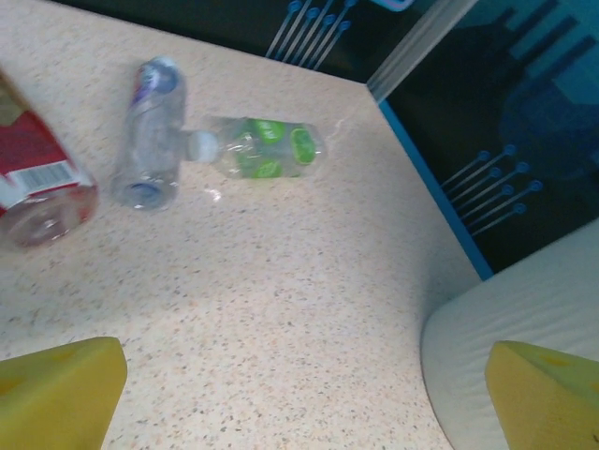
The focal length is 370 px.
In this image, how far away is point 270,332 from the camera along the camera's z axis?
33.7 cm

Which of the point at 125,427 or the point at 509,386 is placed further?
the point at 125,427

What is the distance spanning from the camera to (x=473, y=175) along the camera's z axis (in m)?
0.66

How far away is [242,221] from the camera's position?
387mm

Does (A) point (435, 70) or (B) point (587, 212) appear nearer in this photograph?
(B) point (587, 212)

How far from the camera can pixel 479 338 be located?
36.6 centimetres

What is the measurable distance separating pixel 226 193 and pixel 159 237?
0.314 feet

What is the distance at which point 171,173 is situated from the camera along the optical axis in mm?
308

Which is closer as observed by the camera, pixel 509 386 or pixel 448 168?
pixel 509 386

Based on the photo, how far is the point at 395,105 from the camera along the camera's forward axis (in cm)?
77.0

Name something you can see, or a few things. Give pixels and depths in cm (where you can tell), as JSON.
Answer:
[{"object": "red-labelled bottle", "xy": [37, 183], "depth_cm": 22.7}, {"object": "clear bottle", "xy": [150, 131]}, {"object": "green-labelled bottle", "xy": [267, 148], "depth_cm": 38.8}]

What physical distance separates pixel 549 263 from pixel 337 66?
0.52m

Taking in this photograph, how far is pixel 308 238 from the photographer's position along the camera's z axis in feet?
1.41

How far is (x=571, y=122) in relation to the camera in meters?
0.54

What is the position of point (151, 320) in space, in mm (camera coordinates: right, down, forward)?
(-117, 75, 286)

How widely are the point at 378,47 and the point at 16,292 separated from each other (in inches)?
26.89

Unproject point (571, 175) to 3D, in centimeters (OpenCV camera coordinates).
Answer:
(41.2, -7.4, 54.6)

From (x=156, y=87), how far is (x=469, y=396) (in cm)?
42.9
